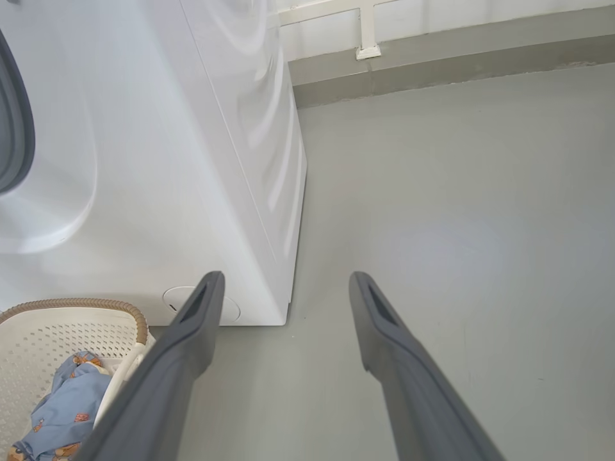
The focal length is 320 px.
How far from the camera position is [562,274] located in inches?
17.91

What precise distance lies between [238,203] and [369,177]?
1.455 feet

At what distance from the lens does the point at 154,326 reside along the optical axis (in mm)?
479

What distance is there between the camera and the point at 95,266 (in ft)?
1.182

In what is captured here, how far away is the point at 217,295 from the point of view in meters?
0.089

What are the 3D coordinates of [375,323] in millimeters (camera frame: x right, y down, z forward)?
(17, 24, 83)

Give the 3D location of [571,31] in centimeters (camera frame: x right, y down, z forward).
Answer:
(69.4, -52.6, 86.7)

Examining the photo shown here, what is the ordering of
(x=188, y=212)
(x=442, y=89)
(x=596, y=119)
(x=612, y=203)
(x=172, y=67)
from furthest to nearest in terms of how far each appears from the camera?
(x=442, y=89)
(x=596, y=119)
(x=612, y=203)
(x=188, y=212)
(x=172, y=67)

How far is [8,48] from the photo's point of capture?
19.8 cm

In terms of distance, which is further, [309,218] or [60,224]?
[309,218]

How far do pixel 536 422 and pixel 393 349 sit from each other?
1.263 ft

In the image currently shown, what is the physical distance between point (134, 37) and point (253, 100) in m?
0.184

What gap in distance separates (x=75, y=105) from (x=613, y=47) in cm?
119.0

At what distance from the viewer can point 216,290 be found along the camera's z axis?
89mm

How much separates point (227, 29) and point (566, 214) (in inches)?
21.98

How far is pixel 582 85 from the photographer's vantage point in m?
0.793

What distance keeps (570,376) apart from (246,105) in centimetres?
45.9

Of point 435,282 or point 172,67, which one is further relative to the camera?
point 435,282

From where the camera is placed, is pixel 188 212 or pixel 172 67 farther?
pixel 188 212

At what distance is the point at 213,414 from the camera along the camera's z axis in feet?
1.290

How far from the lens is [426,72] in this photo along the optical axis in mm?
914

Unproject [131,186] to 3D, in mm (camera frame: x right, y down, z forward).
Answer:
(-154, -38, 262)

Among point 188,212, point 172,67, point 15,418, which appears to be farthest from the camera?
point 15,418
